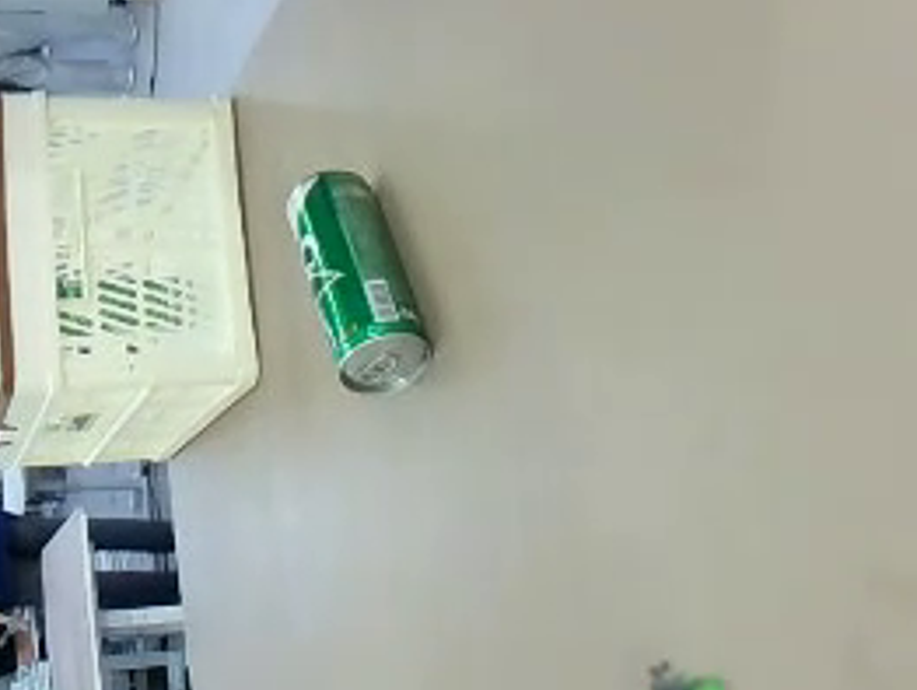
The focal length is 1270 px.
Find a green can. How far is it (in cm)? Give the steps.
Location: (358, 274)
Opposite edges: (323, 174), (395, 390)
Span in pixels = √((395 − 323)² + (390 − 174)²) = 228 px
Actual span ≈ 12.9 cm
Depth = focal length × actual span ÷ span in pixels = 1270 × 12.9 ÷ 228 = 71.9 cm
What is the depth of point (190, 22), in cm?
511.2
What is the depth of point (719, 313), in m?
0.456
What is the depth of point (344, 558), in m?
0.821
